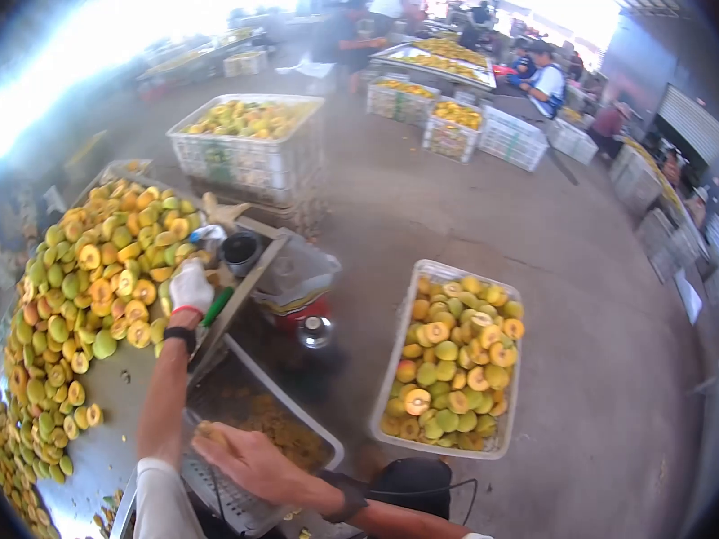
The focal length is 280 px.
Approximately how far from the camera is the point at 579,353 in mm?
1272

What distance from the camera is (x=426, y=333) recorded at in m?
0.684

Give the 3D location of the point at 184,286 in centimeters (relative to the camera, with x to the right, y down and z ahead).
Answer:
(-32.8, 3.2, 44.2)

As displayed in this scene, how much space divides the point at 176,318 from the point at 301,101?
878 millimetres

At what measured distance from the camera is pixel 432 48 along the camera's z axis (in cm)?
312.1

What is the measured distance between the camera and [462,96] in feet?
7.202

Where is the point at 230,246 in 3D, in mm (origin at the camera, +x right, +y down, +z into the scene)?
(-294, -51, 578)

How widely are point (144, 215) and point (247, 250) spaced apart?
364 millimetres

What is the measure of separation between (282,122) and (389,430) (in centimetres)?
100.1

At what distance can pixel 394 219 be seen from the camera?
4.778 feet

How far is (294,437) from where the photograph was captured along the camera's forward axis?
2.391 feet

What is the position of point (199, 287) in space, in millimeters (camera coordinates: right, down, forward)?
(-303, 34, 460)

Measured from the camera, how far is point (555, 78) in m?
1.806

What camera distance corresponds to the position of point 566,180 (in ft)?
5.305

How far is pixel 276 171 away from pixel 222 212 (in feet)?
0.785

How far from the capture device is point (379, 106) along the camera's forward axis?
1.887 meters
